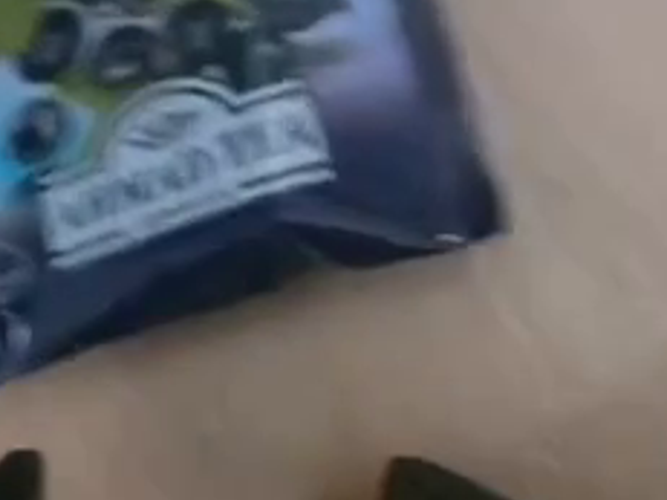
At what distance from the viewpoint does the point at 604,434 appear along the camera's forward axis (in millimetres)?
106

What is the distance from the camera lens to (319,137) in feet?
0.331

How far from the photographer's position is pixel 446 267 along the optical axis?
108mm

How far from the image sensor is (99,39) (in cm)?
10.4

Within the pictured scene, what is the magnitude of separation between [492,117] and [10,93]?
5.4 cm

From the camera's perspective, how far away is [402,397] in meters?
0.107

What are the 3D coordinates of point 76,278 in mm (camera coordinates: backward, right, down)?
(-100, -28, 3)

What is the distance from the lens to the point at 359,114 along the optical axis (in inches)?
4.01

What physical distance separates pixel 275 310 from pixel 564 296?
0.102 ft

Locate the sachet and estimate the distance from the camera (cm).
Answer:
[174,93], 10.2 cm

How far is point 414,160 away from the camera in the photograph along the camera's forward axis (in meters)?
0.102

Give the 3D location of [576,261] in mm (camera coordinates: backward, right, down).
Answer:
(-108, 25, 2)

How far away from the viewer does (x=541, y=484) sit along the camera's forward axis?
0.105 meters

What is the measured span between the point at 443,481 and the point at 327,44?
0.047m

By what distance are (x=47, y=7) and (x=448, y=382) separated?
62 mm
